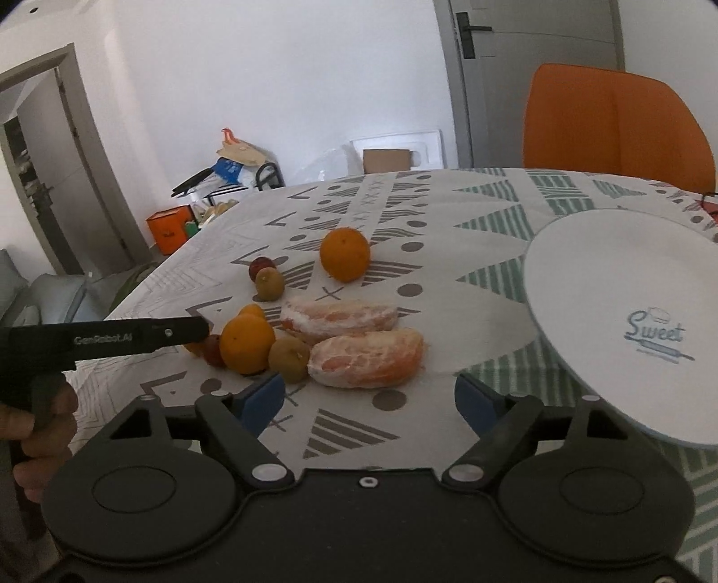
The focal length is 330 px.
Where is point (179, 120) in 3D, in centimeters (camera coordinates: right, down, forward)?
(-124.9, -116.6, 173.0)

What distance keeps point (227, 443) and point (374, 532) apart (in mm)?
38

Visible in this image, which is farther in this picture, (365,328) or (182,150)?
(182,150)

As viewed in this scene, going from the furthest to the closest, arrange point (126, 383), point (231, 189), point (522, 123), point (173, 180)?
point (173, 180), point (231, 189), point (522, 123), point (126, 383)

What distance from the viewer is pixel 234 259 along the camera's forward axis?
35.2 centimetres

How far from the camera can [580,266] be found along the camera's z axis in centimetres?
20.1

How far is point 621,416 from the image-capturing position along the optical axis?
0.221ft

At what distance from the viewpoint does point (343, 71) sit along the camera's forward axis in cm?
138.1

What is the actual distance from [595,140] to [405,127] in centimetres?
115.3

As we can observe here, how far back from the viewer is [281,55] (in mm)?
1372

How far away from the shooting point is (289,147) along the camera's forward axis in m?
1.720

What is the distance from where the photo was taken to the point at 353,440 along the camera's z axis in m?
0.164

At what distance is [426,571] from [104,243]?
309.9 centimetres

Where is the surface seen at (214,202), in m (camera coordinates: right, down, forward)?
(-0.955, -0.586, 1.859)

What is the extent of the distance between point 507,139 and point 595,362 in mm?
1554

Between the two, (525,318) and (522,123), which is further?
(522,123)

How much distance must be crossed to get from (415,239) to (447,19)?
1464 mm

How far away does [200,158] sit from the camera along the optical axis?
6.203 ft

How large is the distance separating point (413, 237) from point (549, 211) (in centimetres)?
14.5

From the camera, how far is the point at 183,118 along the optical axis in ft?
5.629

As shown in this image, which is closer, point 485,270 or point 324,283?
point 485,270

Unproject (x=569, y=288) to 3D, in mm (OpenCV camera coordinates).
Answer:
(131, -6, 191)

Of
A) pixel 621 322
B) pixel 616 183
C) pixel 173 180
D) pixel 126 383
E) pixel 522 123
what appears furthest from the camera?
pixel 173 180
